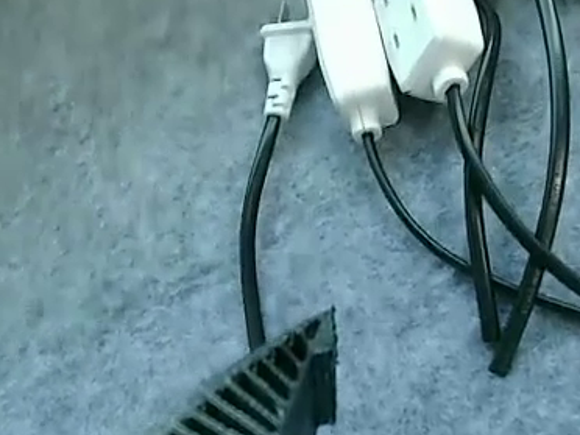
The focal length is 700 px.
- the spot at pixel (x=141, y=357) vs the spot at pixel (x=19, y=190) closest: spot at pixel (x=141, y=357)
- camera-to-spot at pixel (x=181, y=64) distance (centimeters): 26
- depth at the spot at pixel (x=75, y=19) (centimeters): 29
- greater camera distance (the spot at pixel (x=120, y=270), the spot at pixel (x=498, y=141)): spot at pixel (x=120, y=270)
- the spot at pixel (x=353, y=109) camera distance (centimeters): 21
